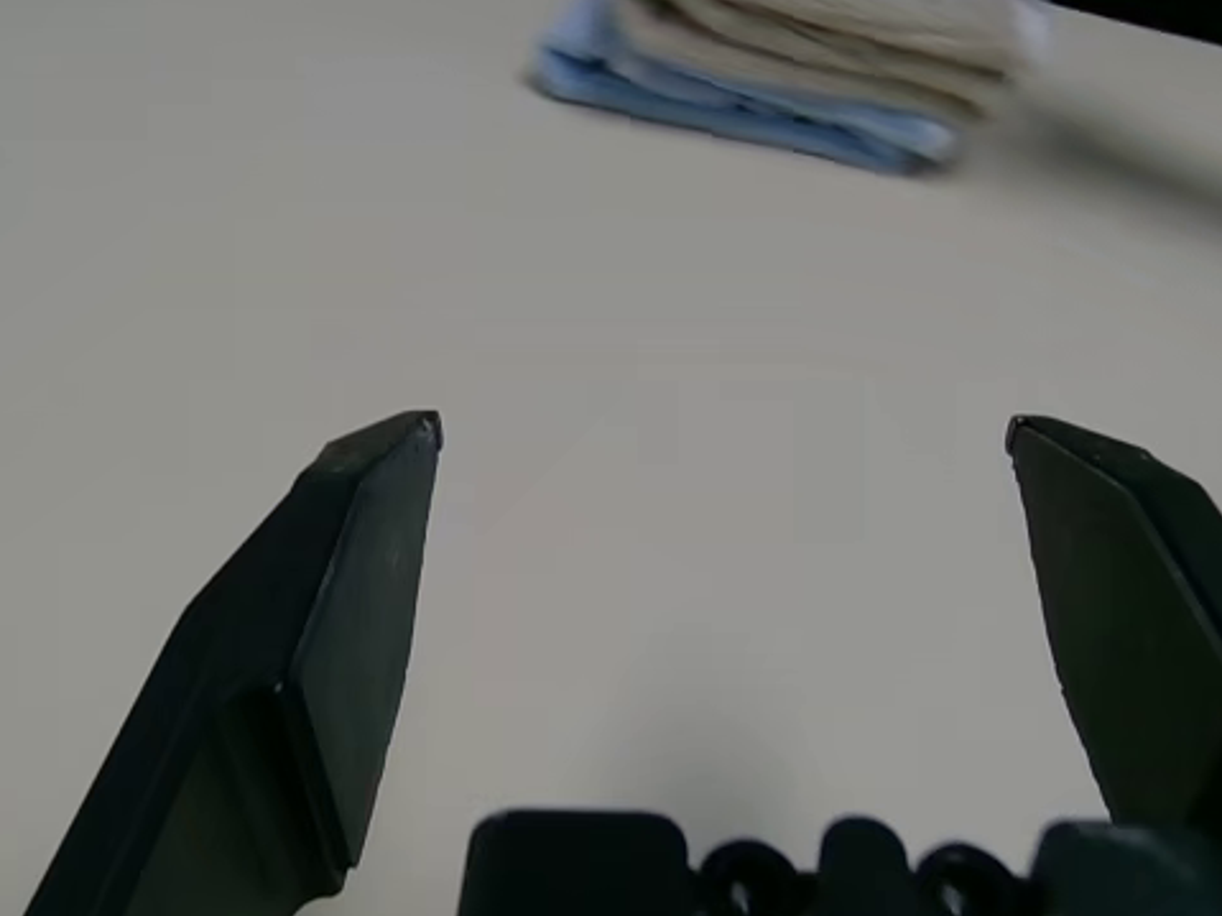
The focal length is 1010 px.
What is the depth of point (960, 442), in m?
0.296
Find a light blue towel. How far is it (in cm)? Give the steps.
Location: (588, 65)
Endpoints: (553, 26), (898, 173)
Size in pixels = √((898 − 553)² + (173 − 26)²) = 375 px
Real size ≈ 16.9 cm
Distance = focal length × real size / size in pixels = 1010 × 16.9 / 375 = 45.5 cm
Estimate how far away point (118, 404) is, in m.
0.265
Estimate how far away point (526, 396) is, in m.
0.287
